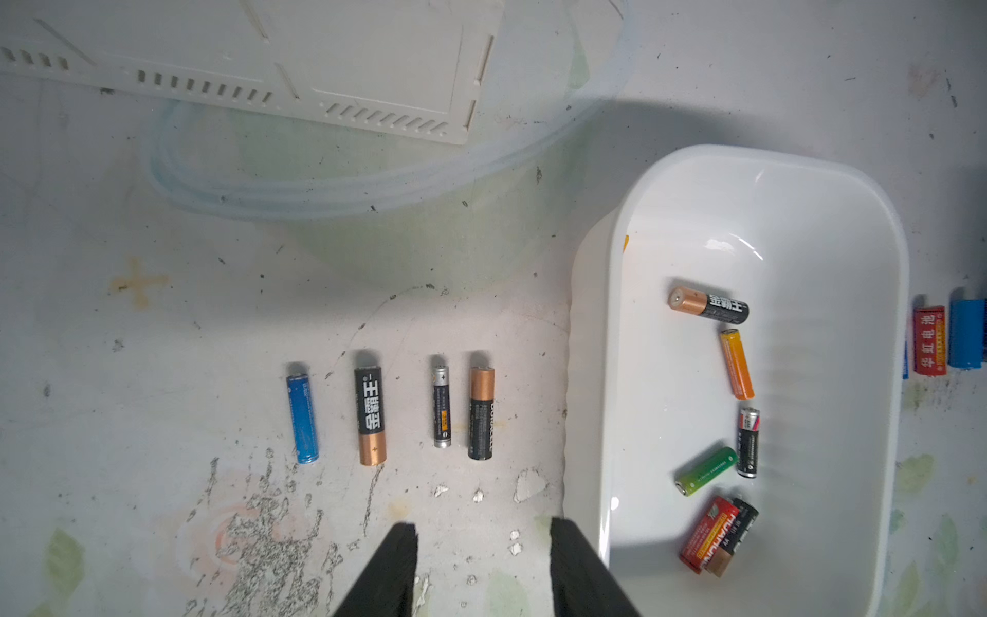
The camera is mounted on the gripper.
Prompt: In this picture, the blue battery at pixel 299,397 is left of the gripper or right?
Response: left

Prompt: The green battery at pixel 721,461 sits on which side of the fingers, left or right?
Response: right

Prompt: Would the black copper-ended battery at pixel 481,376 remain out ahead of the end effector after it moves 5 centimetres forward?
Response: yes

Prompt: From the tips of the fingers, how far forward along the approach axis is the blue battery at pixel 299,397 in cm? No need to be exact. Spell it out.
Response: eight centimetres

